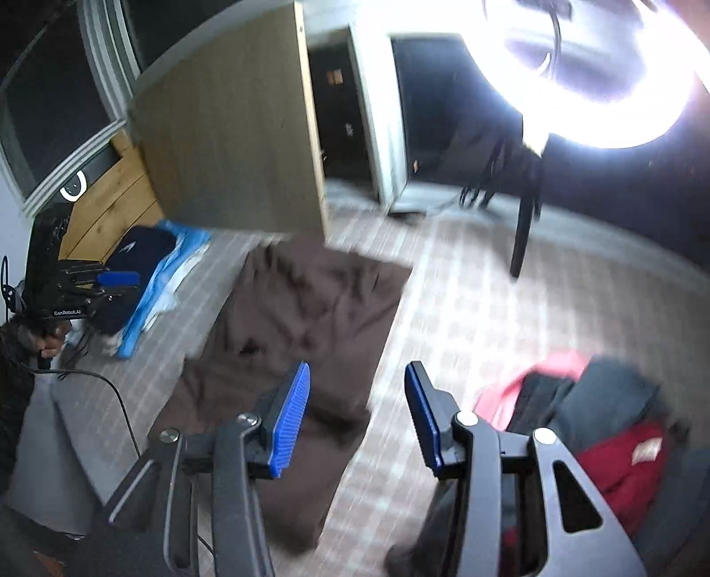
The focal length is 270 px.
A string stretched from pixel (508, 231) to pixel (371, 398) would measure 34.9 centimeters.
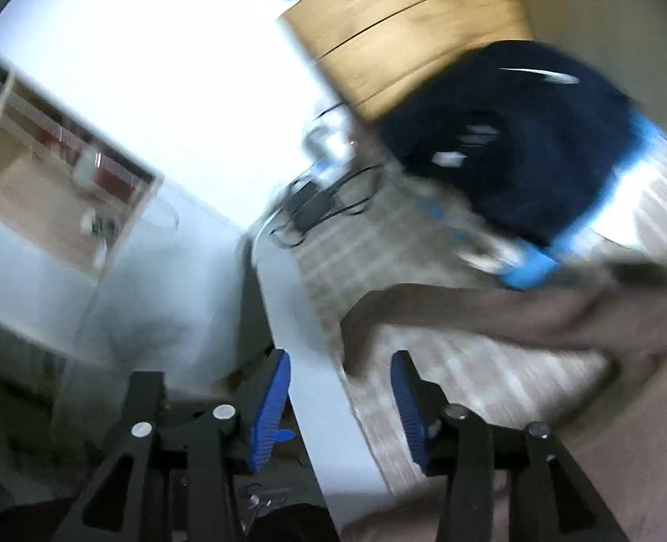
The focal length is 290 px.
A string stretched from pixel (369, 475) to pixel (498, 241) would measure 24.6 centimeters.
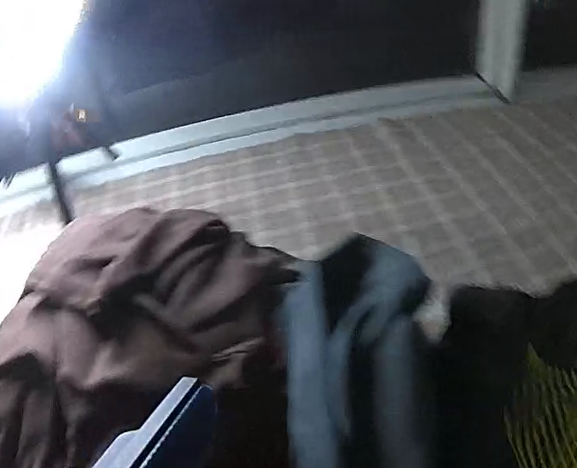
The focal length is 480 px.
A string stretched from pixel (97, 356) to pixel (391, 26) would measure 61.4 centimeters.
